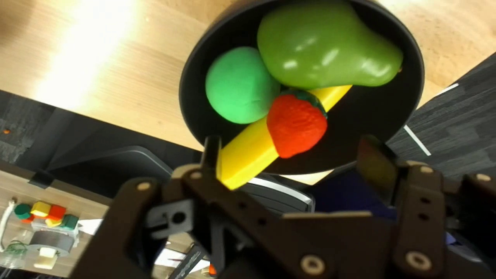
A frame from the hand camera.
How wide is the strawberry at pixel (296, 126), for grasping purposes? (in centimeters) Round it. Best guess: 4 cm.
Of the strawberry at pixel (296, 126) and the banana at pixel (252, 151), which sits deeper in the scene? The banana lies farther out.
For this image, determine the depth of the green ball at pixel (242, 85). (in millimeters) I'd say 207 mm.
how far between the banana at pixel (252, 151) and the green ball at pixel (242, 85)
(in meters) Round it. ~0.06 m
